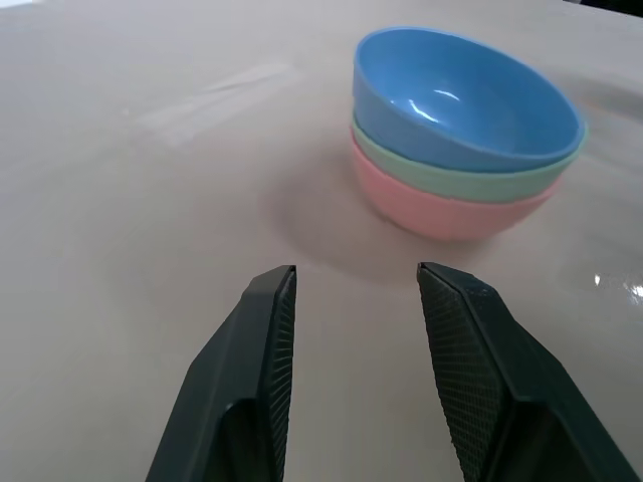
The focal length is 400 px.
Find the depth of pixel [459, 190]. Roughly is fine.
20cm.
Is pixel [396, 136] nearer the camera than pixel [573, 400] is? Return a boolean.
False
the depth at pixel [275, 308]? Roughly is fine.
7cm.
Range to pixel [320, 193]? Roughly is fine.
28cm.
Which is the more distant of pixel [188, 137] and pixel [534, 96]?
Pixel [188, 137].
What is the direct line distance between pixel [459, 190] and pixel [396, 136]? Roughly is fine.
4cm.
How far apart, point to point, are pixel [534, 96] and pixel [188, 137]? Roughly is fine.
26cm.
